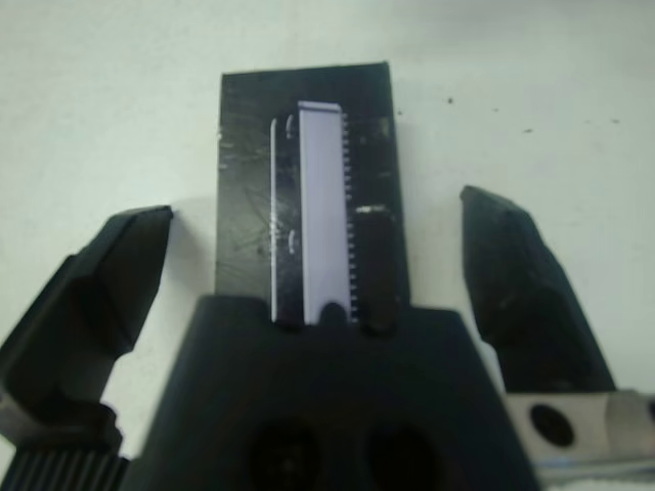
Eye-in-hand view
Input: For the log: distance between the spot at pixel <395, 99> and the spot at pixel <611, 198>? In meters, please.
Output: 0.090 meters
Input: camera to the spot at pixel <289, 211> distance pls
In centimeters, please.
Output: 9.4 centimeters
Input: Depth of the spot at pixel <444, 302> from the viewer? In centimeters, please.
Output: 10.6 centimeters
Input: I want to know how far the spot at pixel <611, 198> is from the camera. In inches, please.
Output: 4.4 inches
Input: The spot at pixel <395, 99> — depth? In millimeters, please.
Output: 118 millimeters
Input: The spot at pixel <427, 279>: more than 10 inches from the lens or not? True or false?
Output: false
